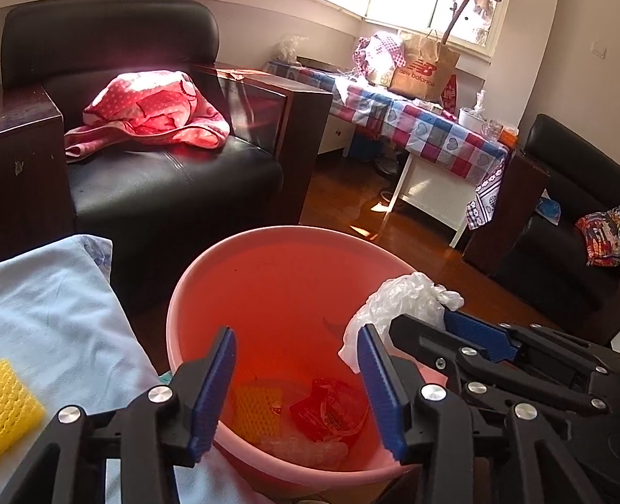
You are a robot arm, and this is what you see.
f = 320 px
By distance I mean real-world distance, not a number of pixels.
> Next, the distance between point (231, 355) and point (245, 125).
876 mm.
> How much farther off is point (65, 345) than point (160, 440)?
113 mm.
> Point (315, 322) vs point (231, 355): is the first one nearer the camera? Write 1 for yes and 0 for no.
0
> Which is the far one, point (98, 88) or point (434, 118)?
Point (434, 118).
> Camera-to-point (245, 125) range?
869 mm.
